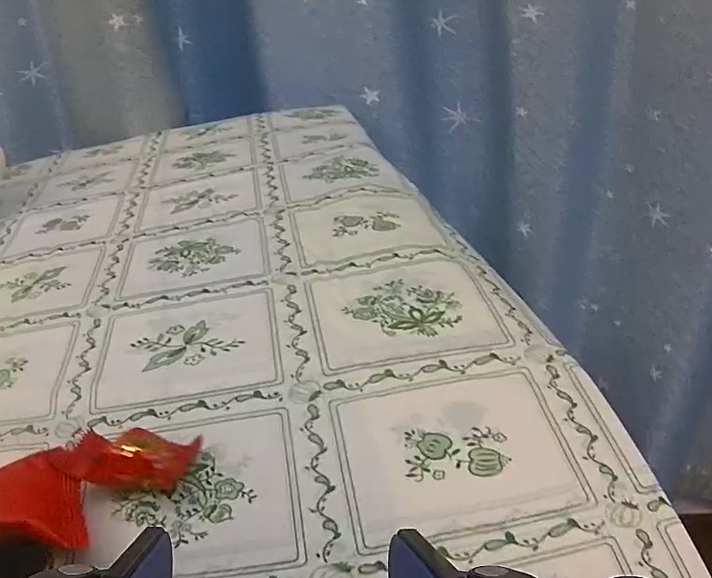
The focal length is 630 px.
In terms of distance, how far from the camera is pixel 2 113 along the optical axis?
658 mm

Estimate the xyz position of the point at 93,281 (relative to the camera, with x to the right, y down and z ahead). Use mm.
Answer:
(-150, -7, 348)

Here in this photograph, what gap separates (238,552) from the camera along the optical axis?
193 millimetres

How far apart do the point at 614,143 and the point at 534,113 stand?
0.305 feet

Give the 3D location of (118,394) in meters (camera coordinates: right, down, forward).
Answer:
(-0.103, 0.044, 0.261)

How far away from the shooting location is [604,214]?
0.692 m

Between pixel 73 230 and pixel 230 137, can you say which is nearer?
pixel 73 230

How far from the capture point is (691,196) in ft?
2.057

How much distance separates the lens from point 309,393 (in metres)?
0.256

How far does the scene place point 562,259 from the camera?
2.395 ft

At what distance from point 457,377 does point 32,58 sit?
0.641 meters

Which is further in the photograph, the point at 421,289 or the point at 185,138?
the point at 185,138

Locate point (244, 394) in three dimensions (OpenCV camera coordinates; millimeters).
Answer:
(-46, 43, 258)

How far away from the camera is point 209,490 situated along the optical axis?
0.216m

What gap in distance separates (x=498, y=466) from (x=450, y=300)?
102 mm

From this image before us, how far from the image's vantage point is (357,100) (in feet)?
2.140

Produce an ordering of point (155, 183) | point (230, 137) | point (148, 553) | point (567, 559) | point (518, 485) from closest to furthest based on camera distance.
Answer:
point (148, 553)
point (567, 559)
point (518, 485)
point (155, 183)
point (230, 137)

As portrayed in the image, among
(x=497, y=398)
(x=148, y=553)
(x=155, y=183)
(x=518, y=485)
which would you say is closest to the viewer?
(x=148, y=553)

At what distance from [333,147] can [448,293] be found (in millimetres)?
219

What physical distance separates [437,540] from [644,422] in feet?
2.345

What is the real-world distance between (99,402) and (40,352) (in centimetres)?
6.0

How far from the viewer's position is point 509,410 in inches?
9.53

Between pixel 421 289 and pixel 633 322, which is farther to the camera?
pixel 633 322
